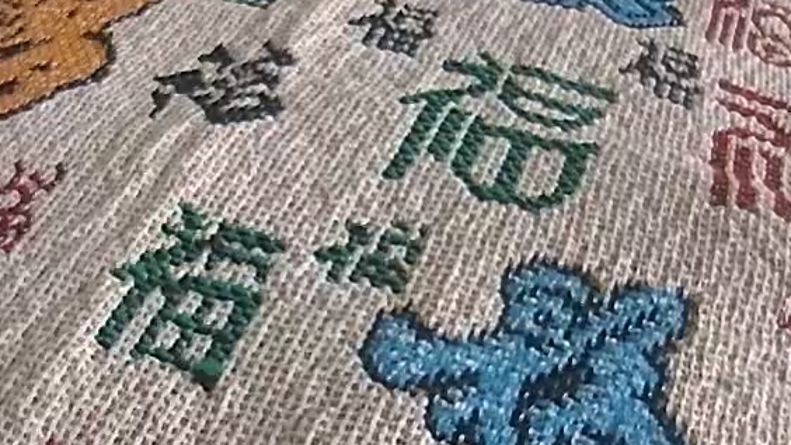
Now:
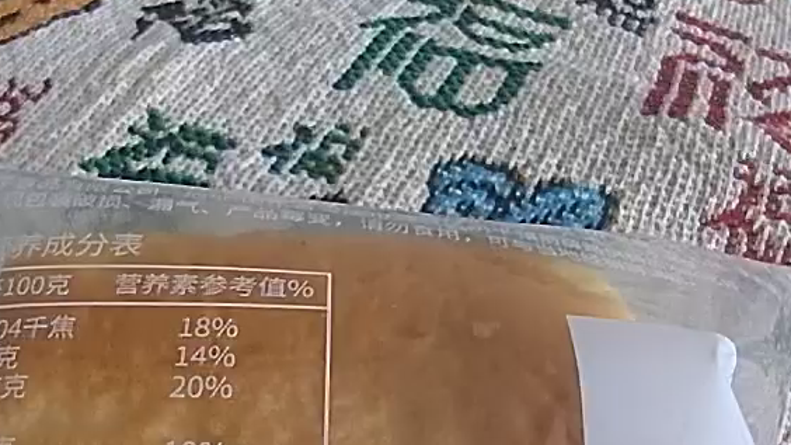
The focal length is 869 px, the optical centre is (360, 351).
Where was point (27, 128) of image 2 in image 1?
[43, 224]
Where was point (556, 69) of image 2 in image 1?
[615, 152]
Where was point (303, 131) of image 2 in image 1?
[357, 230]
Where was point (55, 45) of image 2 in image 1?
[63, 122]
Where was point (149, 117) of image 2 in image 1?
[183, 213]
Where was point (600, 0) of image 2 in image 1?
[643, 68]
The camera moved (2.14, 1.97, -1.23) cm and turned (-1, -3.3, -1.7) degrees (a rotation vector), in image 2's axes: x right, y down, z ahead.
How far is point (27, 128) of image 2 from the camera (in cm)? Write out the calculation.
Match in image 1: (43, 224)
Lens distortion: too large to triangulate
Depth ~ 17.8 cm
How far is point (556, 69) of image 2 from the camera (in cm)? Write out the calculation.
Match in image 1: (615, 152)
Lens distortion: too large to triangulate
Depth ~ 18.5 cm
